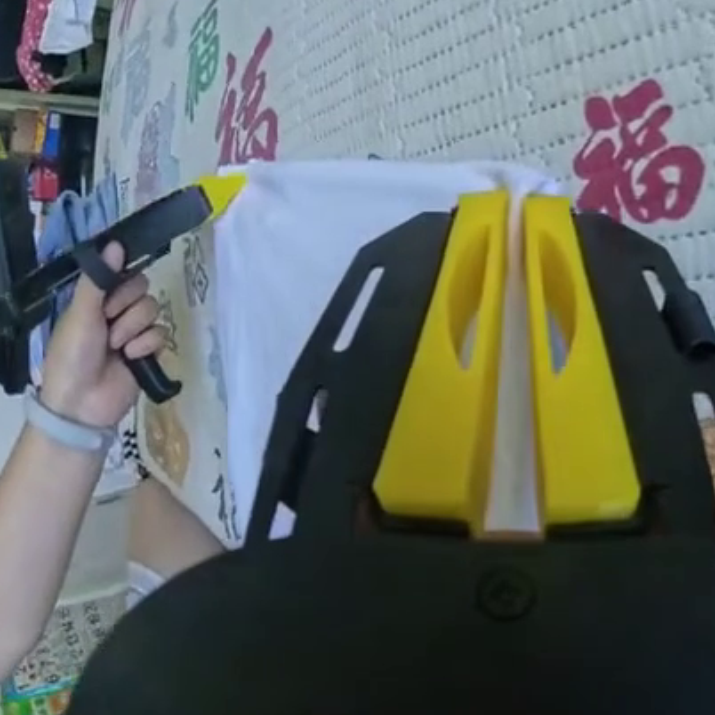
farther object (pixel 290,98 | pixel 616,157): pixel 290,98
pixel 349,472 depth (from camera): 72 millimetres
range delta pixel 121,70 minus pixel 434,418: 584 millimetres
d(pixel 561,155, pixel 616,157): 20 millimetres
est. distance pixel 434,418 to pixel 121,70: 814 millimetres
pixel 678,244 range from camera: 119 millimetres
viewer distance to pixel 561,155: 141 millimetres
